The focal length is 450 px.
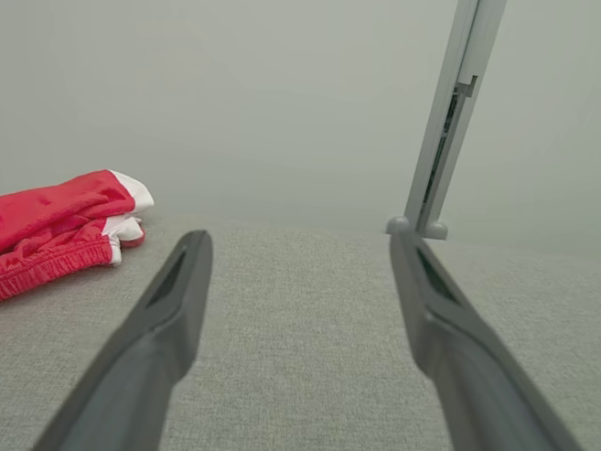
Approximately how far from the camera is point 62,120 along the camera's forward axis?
71.7 cm

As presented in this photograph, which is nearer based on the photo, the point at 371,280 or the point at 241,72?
the point at 371,280

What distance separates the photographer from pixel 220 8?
636 mm

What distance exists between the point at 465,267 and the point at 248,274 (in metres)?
0.204

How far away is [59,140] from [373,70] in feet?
1.705

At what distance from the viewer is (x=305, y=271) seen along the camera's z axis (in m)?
0.384

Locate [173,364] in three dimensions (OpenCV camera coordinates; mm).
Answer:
(-22, 24, 82)

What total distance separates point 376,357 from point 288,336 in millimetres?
58

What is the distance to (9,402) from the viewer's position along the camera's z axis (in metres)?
0.242

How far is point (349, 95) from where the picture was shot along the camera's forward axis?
69.8 cm

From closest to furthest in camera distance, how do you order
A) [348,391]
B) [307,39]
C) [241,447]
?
[241,447] < [348,391] < [307,39]

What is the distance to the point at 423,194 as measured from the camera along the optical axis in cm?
78.5

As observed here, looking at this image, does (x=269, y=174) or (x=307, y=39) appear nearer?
(x=307, y=39)

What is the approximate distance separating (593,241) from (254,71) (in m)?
0.682

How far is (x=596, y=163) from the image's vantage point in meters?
0.750

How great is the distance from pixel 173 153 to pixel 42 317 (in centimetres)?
48.2

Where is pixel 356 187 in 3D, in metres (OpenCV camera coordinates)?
(0.092, -0.067, 0.775)

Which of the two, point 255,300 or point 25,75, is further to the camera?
point 25,75

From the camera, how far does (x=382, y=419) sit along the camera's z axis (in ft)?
0.841

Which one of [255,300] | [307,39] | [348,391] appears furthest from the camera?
[307,39]

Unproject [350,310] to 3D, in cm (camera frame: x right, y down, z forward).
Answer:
(3.5, 6.1, 33.8)

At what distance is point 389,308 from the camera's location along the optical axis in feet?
1.133

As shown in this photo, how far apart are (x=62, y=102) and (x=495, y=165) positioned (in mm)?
714
